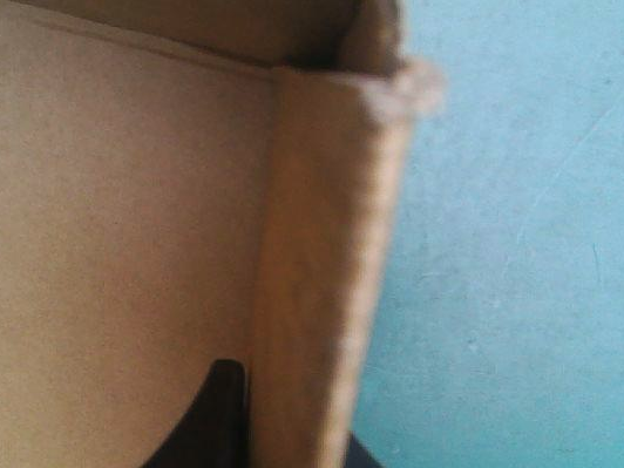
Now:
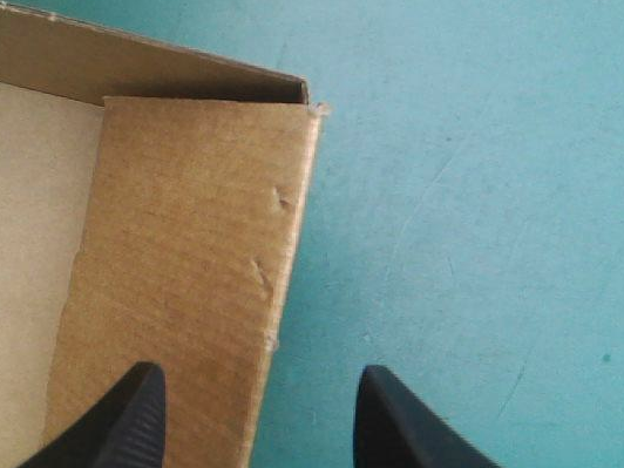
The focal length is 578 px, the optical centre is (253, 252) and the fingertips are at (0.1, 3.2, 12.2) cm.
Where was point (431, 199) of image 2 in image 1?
[576, 165]
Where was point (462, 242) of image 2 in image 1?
[613, 224]
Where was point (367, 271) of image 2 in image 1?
[480, 260]
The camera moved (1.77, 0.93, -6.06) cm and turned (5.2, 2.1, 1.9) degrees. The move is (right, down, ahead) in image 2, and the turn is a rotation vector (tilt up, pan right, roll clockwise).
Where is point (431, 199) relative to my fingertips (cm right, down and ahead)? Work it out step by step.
Match in image 1: (576, 165)
Lens distortion: small
With the camera's turn undone = (576, 165) rotated by (-5.2, -2.1, -1.9) degrees = (544, 209)
Parallax in x = 544 - 431 = 113 px
Pixels from centre = 544 - 253 = 291 px
Depth = (focal length * move right - pixels from centre * move ahead) / parallax = (578 * 1.77 - 291 * (-6.06)) / 113 = (1023.06 - (-1763.46)) / 113 = 2786.52 / 113 = 24.7 cm
Right of the camera = (x - centre x) * depth / focal length = (431 - 253) * 24.7 / 578 = 7.6 cm
Down from the camera = (y - centre y) * depth / focal length = (199 - 252) * 24.7 / 578 = -2.3 cm
Offset = (right, down, depth) - fingertips = (7.6, -2.3, 24.7) - (0.1, 3.2, 12.2) = (7.5, -5.5, 12.5) cm
If I closed now, would that point be between the fingertips? no
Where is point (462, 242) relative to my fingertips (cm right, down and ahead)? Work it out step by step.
Match in image 1: (613, 224)
Lens distortion: small
With the camera's turn undone = (613, 224) rotated by (-5.2, -2.1, -1.9) degrees = (584, 265)
Parallax in x = 584 - 462 = 122 px
Pixels from centre = 584 - 253 = 331 px
Depth = (focal length * move right - pixels from centre * move ahead) / parallax = (578 * 1.77 - 331 * (-6.06)) / 122 = (1023.06 - (-2005.86)) / 122 = 3028.92 / 122 = 24.8 cm
Right of the camera = (x - centre x) * depth / focal length = (462 - 253) * 24.8 / 578 = 9.0 cm
Down from the camera = (y - centre y) * depth / focal length = (242 - 252) * 24.8 / 578 = -0.4 cm
Offset = (right, down, depth) - fingertips = (9.0, -0.4, 24.8) - (0.1, 3.2, 12.2) = (8.9, -3.6, 12.6) cm
If I closed now, would that point be between the fingertips? no
